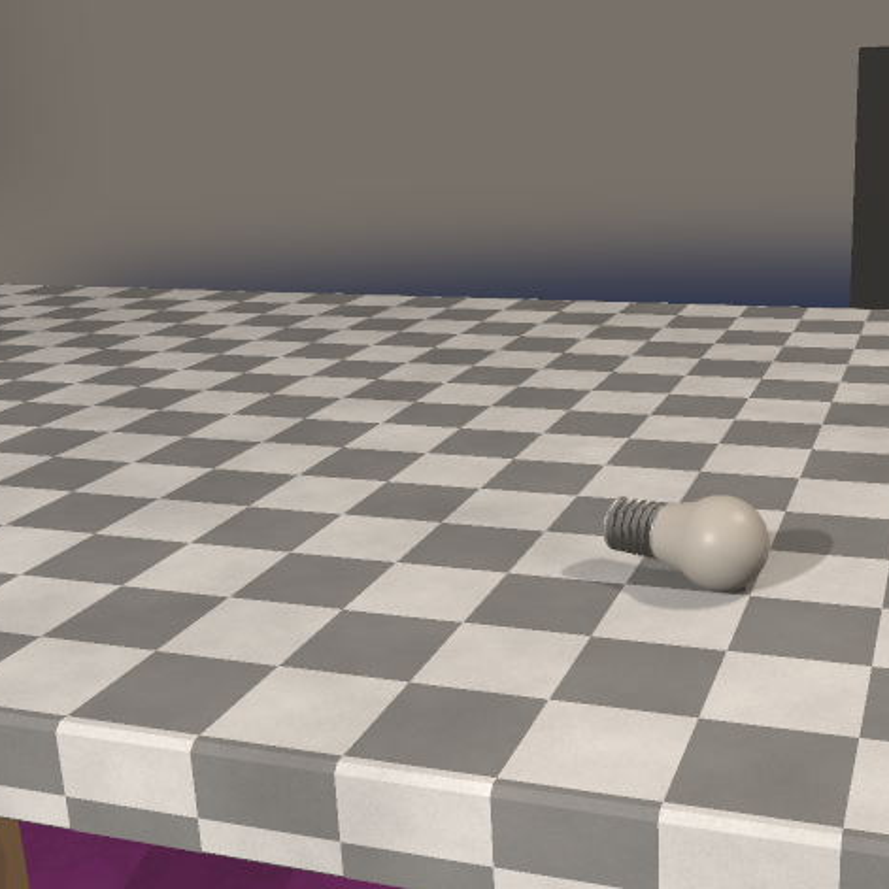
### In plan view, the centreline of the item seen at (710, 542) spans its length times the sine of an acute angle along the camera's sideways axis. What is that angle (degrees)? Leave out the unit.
51

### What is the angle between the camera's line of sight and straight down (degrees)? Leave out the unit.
74

